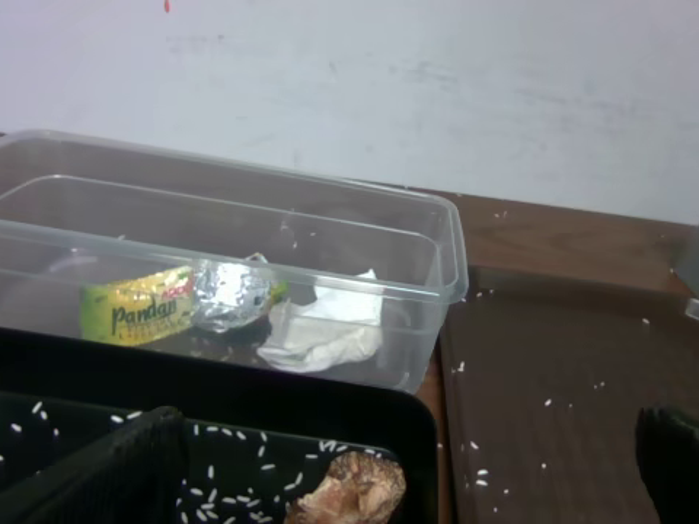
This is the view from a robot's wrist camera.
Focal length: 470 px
How far am I from the black tray located at x=92, y=380, measured at the fingertips?
A. 0.143 m
B. 0.083 m
C. 0.244 m
Answer: C
